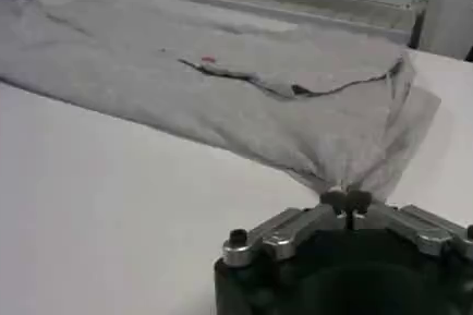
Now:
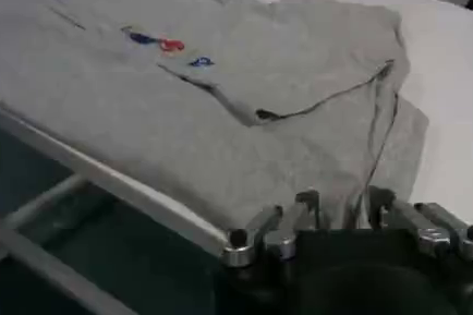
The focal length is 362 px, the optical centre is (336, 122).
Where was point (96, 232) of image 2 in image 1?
out of view
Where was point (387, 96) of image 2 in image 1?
moved
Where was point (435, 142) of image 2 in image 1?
out of view
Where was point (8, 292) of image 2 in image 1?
out of view
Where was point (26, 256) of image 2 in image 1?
out of view
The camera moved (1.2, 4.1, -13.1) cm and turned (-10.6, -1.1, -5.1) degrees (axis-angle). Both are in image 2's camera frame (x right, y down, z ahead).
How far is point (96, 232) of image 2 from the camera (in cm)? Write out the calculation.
Same point in image 1: out of view, so can't triangulate
Depth by eye ≈ 95.6 cm
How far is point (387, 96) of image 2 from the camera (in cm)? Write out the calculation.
Same point in image 1: it moved, so can't triangulate
Depth by eye ≈ 37.2 cm
